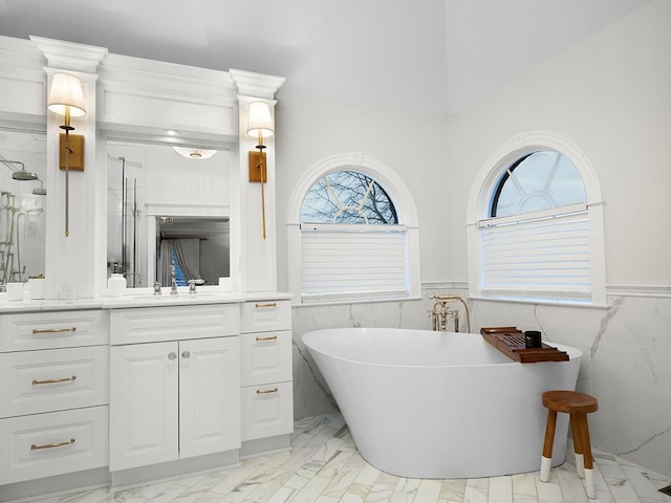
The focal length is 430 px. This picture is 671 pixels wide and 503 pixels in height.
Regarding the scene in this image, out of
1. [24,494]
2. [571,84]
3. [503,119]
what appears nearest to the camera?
[24,494]

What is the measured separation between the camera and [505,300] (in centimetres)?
320

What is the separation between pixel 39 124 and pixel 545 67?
126 inches

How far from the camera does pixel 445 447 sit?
219 centimetres

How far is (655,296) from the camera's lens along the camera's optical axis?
225 centimetres

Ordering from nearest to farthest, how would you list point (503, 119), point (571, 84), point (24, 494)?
1. point (24, 494)
2. point (571, 84)
3. point (503, 119)

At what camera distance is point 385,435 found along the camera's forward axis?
7.47ft

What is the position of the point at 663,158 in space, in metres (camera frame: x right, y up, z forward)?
(1.70, 0.48, 2.23)

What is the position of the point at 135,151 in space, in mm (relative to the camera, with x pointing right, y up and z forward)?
(-1293, 648, 2777)

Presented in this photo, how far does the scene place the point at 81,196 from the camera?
2439 mm

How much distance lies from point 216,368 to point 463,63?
311 centimetres

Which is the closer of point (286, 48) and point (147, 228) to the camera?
point (147, 228)

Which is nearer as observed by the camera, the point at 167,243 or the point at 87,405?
the point at 87,405

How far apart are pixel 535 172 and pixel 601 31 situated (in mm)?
926

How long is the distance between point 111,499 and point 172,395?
0.53m

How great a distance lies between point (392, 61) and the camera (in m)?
3.63

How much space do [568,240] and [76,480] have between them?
312cm

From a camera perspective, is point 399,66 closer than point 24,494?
No

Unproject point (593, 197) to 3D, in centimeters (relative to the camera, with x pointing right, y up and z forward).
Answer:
(153, 32, 255)

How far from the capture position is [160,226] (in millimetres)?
2771

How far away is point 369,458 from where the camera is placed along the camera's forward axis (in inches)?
94.0

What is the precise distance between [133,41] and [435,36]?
247 centimetres

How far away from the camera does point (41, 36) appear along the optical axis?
264 centimetres
